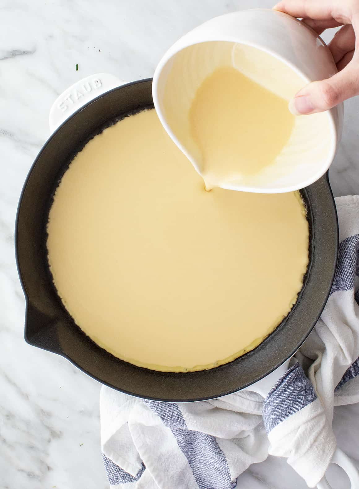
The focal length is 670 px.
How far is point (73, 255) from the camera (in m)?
0.57
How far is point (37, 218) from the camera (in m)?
0.57
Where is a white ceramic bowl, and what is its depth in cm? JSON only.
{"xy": [283, 66], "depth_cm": 45.8}
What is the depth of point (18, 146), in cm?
58.2
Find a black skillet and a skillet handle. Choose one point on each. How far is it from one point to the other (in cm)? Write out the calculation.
Black skillet: pixel (96, 358), depth ≈ 57.2 cm
Skillet handle: pixel (80, 96), depth ≈ 55.1 cm
Difference in the image plane ≈ 22.0 cm
Depth difference = 57.2 - 55.1 = 2.1 cm
Distance = sqrt(difference in the image plane^2 + depth difference^2) = sqrt(22.0^2 + 2.1^2) = 22.1 cm
